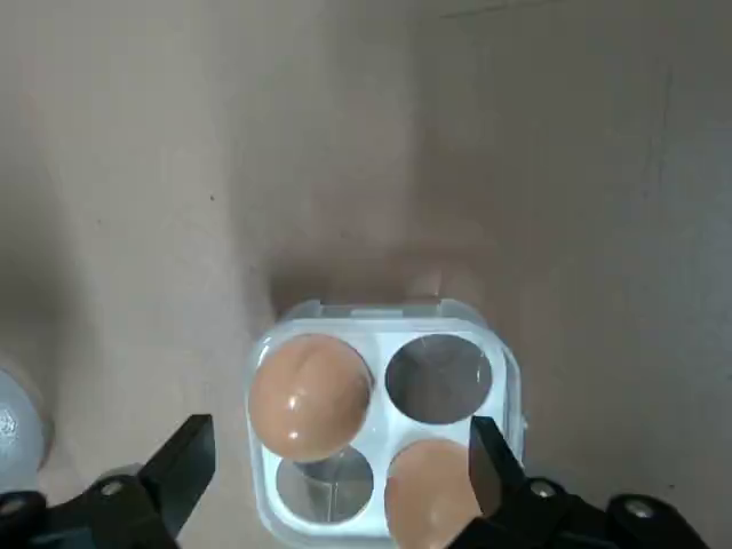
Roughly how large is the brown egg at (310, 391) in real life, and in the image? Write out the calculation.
Physical size ≈ 4.4 cm
Edges: (288, 459), (329, 336)
Size in the image = sqrt((329 - 288)^2 + (459 - 336)^2) = 130 px
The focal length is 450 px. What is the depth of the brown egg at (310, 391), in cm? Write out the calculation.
Depth = focal length * physical size / size in the image = 450 * 4.4 / 130 = 15.2 cm
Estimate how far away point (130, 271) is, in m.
0.198
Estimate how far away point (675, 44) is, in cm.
16.4
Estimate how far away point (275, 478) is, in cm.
19.4
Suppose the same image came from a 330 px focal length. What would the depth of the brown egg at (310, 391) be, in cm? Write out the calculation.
Depth = focal length * physical size / size in the image = 330 * 4.4 / 130 = 11.2 cm
